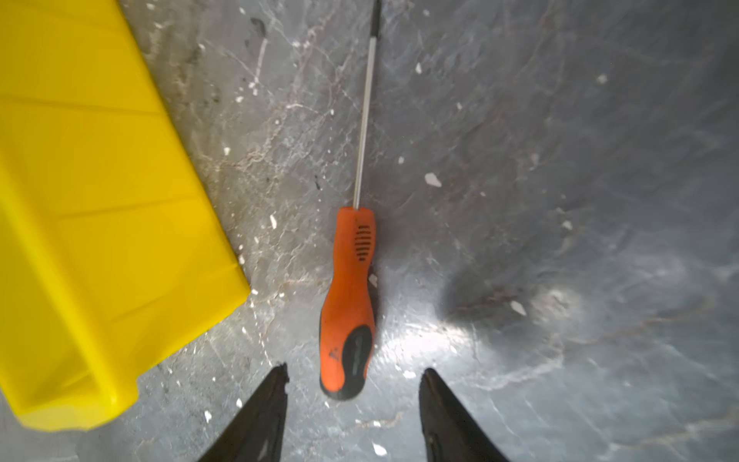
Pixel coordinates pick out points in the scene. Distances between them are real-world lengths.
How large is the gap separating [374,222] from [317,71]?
0.213 ft

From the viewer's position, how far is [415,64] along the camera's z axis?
3.72 inches

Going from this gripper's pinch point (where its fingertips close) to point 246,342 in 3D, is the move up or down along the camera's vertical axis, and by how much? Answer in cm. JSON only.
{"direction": "down", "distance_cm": 2.0}

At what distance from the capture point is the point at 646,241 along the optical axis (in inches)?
3.13

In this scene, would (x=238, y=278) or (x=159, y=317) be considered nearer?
(x=159, y=317)

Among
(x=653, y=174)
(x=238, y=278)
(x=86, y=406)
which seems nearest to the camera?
(x=653, y=174)

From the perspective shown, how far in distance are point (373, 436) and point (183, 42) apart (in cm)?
22.6

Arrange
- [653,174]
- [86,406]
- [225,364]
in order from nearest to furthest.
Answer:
[653,174], [86,406], [225,364]

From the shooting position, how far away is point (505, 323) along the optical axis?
0.102 m

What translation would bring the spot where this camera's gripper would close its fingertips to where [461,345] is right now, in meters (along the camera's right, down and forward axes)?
(0.046, -0.003, 0.017)

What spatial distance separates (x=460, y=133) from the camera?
0.094 metres

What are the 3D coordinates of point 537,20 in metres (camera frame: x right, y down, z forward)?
(0.055, -0.059, 0.078)

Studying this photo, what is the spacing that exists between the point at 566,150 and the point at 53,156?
7.24 inches

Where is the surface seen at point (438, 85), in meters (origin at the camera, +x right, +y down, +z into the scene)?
(0.029, -0.048, 0.093)

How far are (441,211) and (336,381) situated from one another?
0.265 ft

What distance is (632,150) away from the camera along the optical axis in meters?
0.076

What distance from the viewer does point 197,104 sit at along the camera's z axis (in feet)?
0.468

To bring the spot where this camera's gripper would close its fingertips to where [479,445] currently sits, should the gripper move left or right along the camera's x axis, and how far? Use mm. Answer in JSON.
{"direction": "right", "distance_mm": 29}

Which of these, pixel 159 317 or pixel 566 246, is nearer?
pixel 566 246

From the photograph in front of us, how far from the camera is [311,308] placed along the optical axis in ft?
0.467

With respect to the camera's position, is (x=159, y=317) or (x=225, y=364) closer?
(x=159, y=317)

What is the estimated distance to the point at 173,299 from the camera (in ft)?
0.387

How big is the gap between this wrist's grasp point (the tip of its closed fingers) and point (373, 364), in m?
0.043

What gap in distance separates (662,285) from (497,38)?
0.089 meters

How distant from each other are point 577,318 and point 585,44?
8.2 cm

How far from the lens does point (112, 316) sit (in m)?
0.097

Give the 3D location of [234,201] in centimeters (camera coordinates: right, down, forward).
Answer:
(-7.0, -1.5, 14.7)
